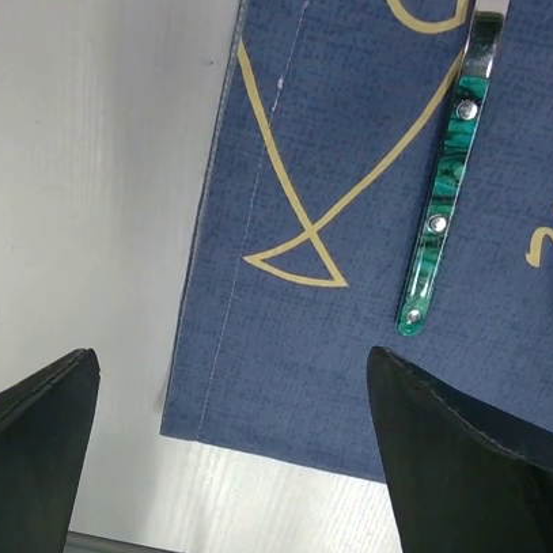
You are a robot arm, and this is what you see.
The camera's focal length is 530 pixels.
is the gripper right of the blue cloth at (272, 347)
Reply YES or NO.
NO
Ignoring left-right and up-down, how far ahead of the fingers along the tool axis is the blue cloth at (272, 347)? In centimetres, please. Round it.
7
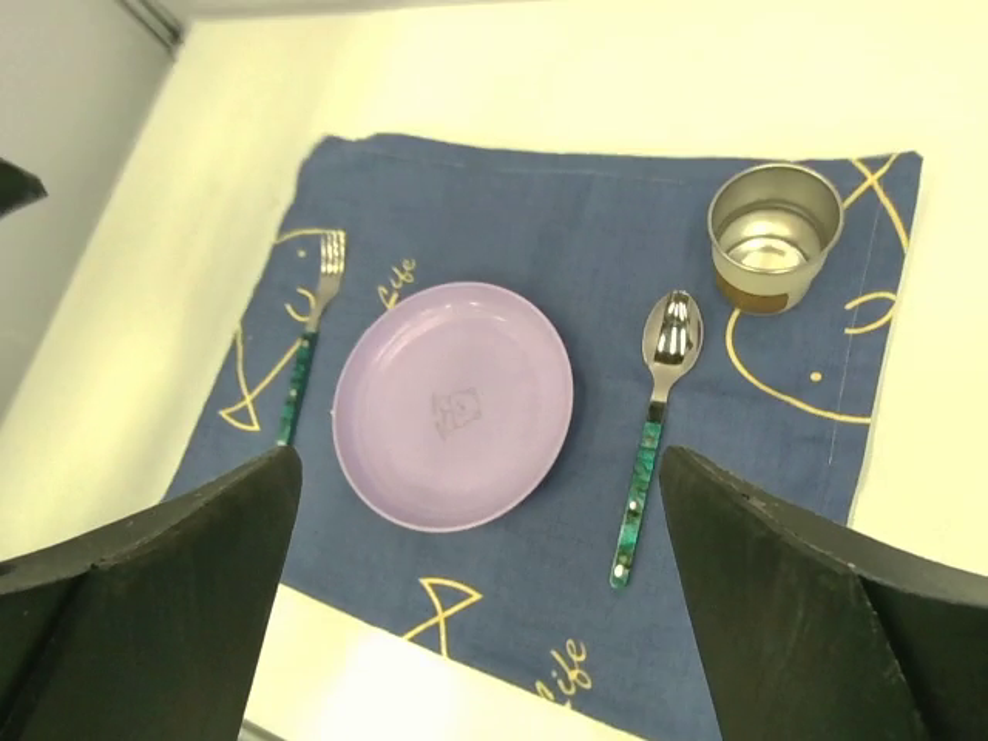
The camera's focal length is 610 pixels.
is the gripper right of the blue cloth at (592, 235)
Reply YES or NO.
NO
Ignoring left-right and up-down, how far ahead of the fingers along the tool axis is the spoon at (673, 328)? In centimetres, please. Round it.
22
